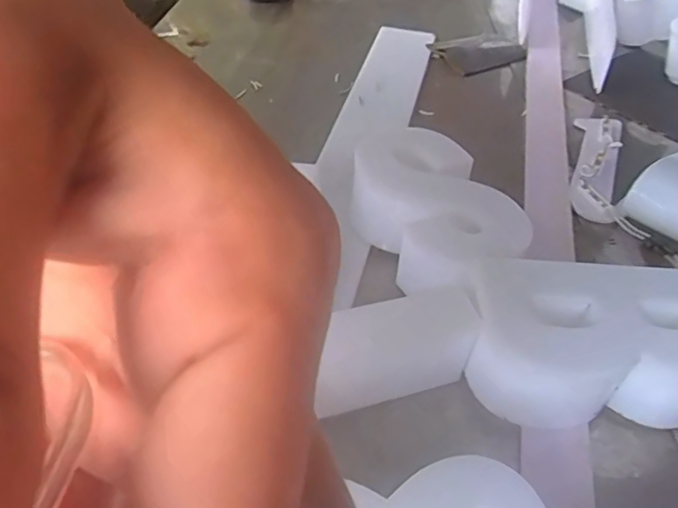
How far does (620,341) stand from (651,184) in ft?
0.465

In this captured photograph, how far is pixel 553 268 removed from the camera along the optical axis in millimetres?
260

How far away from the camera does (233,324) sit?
0.226 ft

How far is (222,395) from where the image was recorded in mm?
67

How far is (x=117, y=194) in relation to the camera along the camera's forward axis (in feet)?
0.240

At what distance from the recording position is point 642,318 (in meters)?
0.245

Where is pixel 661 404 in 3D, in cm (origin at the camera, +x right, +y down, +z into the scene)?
(13.1, 6.1, 23.6)

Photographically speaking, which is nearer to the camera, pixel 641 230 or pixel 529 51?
pixel 641 230

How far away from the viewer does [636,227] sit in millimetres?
344

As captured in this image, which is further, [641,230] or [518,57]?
[518,57]

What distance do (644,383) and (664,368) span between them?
12 millimetres

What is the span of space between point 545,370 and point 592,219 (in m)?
0.170

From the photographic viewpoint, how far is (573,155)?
1.328ft

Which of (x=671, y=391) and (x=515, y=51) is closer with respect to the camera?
(x=671, y=391)

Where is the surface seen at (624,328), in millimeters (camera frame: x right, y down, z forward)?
(117, 31, 238)

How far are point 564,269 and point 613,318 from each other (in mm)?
30

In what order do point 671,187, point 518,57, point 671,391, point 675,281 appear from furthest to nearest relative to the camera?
point 518,57
point 671,187
point 675,281
point 671,391

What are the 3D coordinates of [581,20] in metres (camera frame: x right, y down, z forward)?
(0.242, -0.233, 0.580)

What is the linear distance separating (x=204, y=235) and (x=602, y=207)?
1.099ft

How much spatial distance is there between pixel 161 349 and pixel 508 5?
2.181 ft

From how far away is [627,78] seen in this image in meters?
0.527

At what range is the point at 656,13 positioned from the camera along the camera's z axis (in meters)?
0.498

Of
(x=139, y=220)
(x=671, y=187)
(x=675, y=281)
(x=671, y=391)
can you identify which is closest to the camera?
(x=139, y=220)
